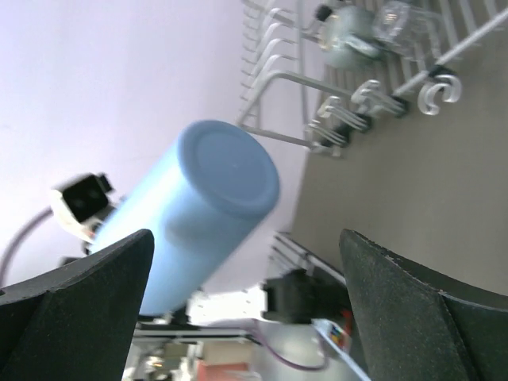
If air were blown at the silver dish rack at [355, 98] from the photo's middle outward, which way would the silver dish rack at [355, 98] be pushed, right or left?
Right
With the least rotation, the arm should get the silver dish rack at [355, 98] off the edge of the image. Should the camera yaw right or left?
Left
